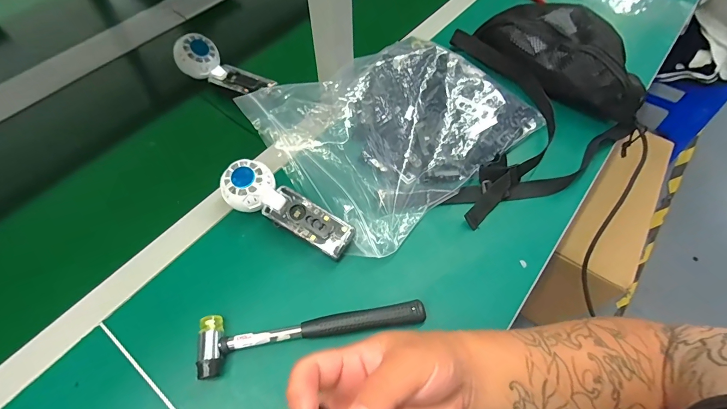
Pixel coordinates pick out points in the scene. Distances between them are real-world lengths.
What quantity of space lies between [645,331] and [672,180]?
143.6 centimetres

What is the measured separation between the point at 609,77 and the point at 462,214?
285 millimetres

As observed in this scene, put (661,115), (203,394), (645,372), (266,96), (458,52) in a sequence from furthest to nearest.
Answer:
(661,115)
(458,52)
(266,96)
(203,394)
(645,372)

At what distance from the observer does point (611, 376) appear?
0.302 metres

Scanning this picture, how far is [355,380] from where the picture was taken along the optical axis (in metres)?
0.258

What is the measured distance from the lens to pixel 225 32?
1122mm

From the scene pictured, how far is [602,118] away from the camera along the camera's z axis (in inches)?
21.28

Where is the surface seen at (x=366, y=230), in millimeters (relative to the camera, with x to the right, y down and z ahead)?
(4, 31, 434)

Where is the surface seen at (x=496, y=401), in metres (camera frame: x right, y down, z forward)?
(0.108, 0.160, 0.291)

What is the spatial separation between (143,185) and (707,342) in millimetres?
737

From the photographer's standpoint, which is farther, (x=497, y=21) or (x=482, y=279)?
(x=497, y=21)

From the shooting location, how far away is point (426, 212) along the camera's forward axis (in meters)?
0.461

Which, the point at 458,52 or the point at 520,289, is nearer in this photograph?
the point at 520,289

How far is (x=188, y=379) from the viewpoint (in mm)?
363

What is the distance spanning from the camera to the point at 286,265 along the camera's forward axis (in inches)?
16.75

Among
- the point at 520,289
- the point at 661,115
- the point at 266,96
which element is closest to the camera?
the point at 520,289

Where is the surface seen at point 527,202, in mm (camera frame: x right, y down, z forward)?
(221, -3, 483)

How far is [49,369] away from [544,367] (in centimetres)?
48.1

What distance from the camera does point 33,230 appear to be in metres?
0.544

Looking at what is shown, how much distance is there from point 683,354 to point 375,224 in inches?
11.99

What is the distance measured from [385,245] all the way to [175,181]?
15.79 inches

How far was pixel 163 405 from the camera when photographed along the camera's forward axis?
354mm

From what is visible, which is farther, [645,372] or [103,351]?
[103,351]
